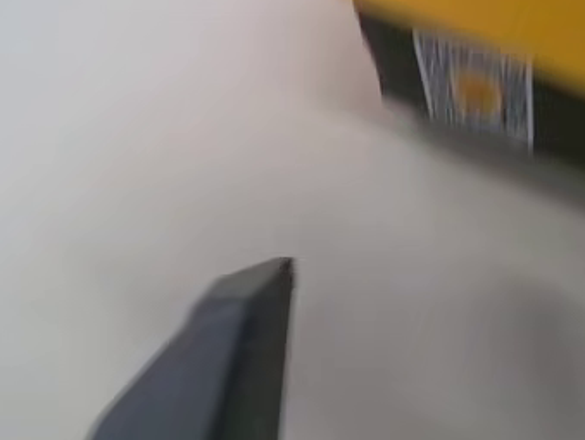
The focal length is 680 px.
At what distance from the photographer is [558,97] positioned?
0.361 ft

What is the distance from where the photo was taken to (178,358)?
72 millimetres

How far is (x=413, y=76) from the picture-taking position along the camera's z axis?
5.16 inches

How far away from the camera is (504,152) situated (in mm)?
134

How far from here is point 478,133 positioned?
0.134 meters

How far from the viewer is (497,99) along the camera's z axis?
0.121m

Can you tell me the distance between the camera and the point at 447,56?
11.9 cm

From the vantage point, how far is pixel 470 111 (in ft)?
0.422

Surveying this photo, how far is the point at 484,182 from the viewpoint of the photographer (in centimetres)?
13.2

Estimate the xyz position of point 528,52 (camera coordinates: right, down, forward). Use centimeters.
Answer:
(3.7, -2.7, 10.4)
